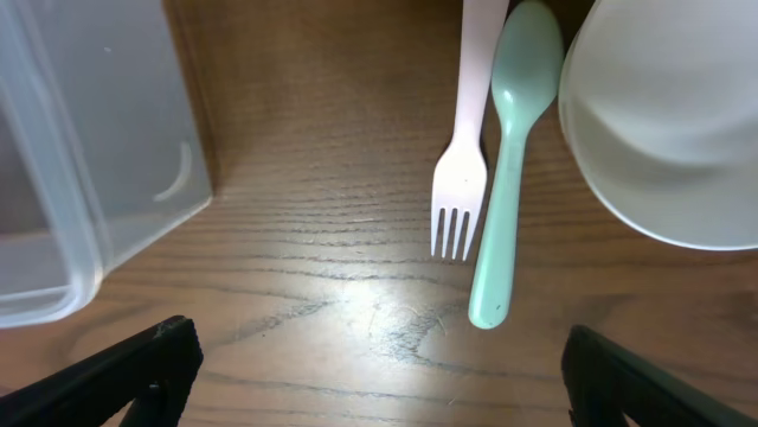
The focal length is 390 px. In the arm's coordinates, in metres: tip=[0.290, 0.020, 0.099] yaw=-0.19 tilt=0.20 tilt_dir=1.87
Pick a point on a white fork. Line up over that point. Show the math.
White fork: pixel (458, 184)
Where the gripper would land: (396, 225)
Error right in the picture ≈ 0.030 m
Error up in the picture ≈ 0.024 m
Picture right, in the arm's axes = (cos(yaw), sin(yaw)) = (cos(-0.19), sin(-0.19)) = (0.982, -0.189)
Picture up, in the arm's axes = (-sin(yaw), cos(yaw)) = (0.189, 0.982)
Move = error right × picture right + error up × picture up = 0.030 × (0.982, -0.189) + 0.024 × (0.189, 0.982) = (0.034, 0.018) m
Goal = tip + move = (0.290, 0.020) + (0.034, 0.018) = (0.324, 0.038) m
Distance to move = √(0.034² + 0.018²) = 0.038 m
Already lined up (within 0.02 m)? 0.038 ≥ 0.02, so no
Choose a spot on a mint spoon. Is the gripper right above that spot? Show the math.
Mint spoon: pixel (530, 46)
Where the gripper would land: (396, 225)
Error right in the picture ≈ 0.058 m
Error up in the picture ≈ 0.086 m
Picture right, in the arm's axes = (cos(yaw), sin(yaw)) = (cos(-0.19), sin(-0.19)) = (0.982, -0.189)
Picture up, in the arm's axes = (-sin(yaw), cos(yaw)) = (0.189, 0.982)
Move = error right × picture right + error up × picture up = 0.058 × (0.982, -0.189) + 0.086 × (0.189, 0.982) = (0.073, 0.073) m
Goal = tip + move = (0.290, 0.020) + (0.073, 0.073) = (0.363, 0.093) m
Distance to move = √(0.073² + 0.073²) = 0.103 m
Lined up (within 0.02 m)? 0.103 ≥ 0.02, so no
